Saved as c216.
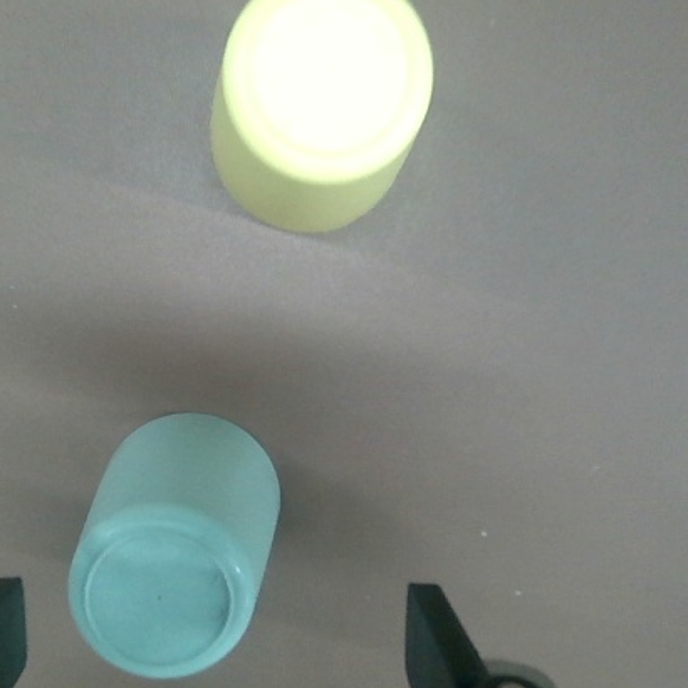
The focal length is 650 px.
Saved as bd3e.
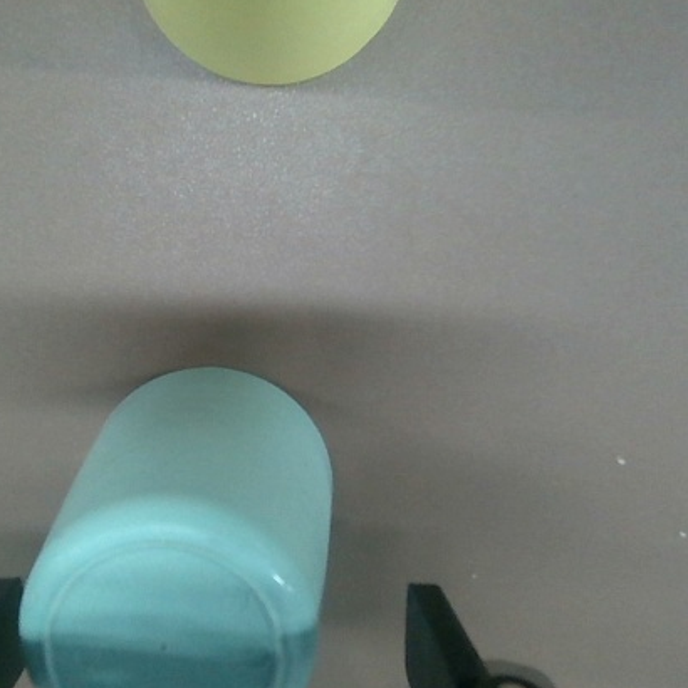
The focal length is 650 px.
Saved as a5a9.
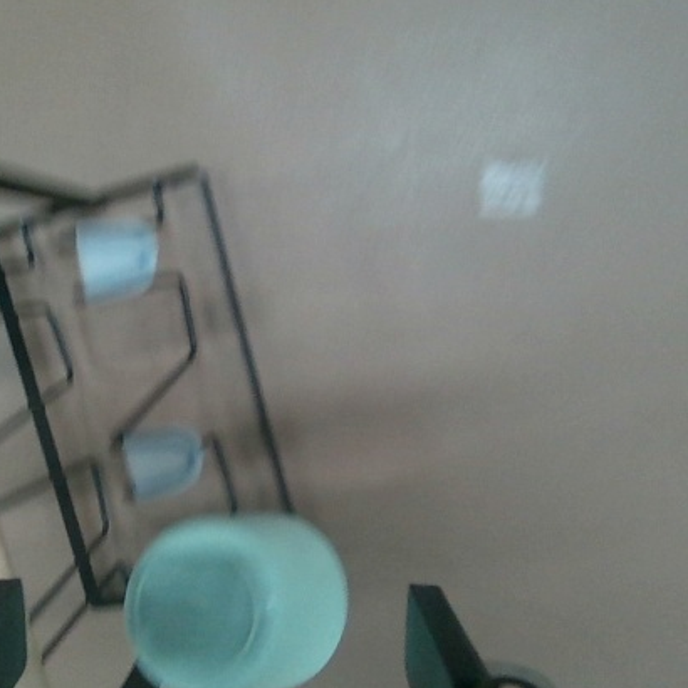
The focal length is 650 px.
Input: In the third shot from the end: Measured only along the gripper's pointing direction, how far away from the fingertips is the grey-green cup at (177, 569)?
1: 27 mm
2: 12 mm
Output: 1: 27 mm
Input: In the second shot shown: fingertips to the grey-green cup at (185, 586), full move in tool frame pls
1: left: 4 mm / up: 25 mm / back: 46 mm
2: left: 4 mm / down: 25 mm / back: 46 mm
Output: 1: left: 4 mm / up: 25 mm / back: 46 mm
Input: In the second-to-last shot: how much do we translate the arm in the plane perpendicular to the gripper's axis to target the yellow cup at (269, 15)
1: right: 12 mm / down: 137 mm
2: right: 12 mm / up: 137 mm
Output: 2: right: 12 mm / up: 137 mm
